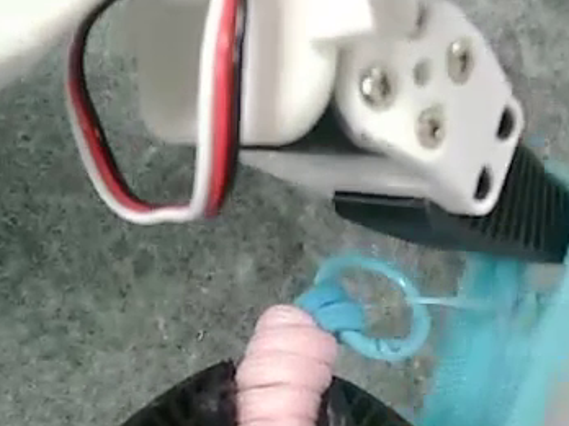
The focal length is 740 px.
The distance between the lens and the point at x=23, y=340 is 8.7 inches.
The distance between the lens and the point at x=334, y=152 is 4.3 inches.
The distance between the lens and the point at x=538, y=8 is 10.0 inches.
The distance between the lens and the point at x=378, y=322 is 9.2 inches.
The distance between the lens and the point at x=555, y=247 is 5.7 inches.
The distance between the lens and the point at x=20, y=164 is 8.9 inches.
